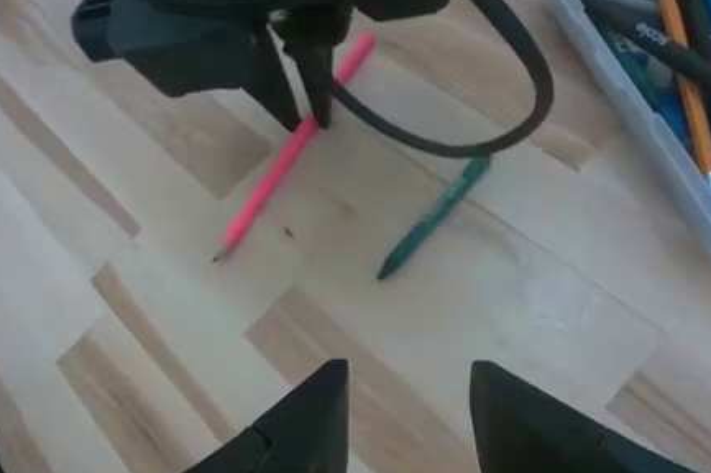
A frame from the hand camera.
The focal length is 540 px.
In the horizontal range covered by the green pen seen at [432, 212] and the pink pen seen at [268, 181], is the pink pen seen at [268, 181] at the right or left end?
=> left
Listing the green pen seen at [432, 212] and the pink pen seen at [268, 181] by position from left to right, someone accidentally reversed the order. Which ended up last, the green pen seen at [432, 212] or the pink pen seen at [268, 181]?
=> the pink pen
